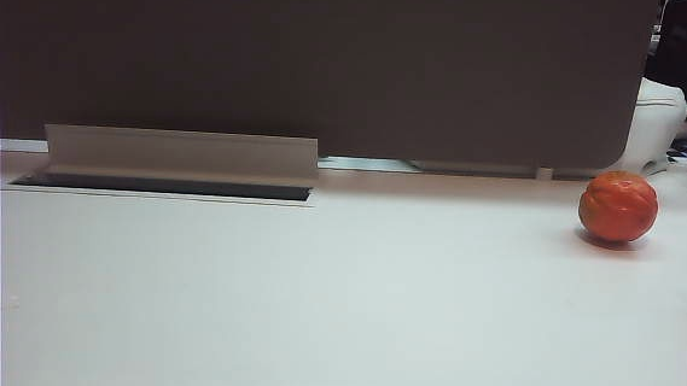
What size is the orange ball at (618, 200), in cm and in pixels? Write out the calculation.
Actual span ~ 7.4 cm
Endpoints: (618, 171), (618, 241)
Apparent span = 241 - 171 = 70 px
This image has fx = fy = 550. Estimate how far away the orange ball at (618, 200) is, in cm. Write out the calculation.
Distance = focal length * actual span / apparent span = 550 * 7.4 / 70 = 58.1 cm
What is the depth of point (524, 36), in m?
0.682
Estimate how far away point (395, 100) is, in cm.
72.4
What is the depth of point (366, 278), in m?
0.506
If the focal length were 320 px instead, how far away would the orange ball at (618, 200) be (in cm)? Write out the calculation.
Distance = focal length * actual span / apparent span = 320 * 7.4 / 70 = 33.8 cm
